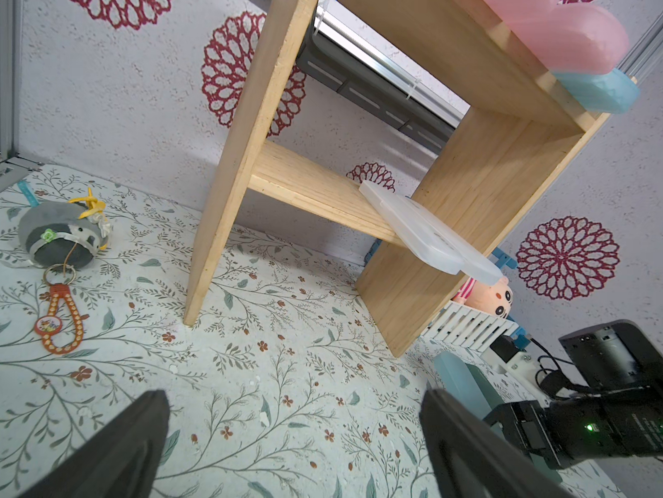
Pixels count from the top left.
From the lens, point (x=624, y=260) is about seventy-two centimetres away.
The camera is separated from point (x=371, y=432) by thirty-eight centimetres.
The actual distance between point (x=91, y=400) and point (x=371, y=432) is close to thirty-two centimetres.
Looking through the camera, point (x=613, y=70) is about thirty centimetres away.
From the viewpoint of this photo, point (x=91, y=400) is twenty-three centimetres away.
